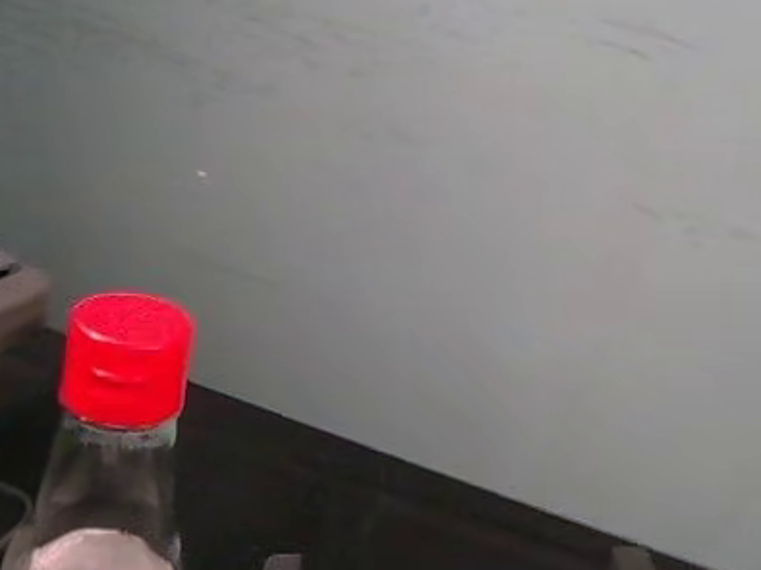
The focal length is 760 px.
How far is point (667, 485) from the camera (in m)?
0.760
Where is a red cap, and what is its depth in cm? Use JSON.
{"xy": [128, 341], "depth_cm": 16.7}
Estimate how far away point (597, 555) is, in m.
0.433
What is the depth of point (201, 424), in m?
0.447
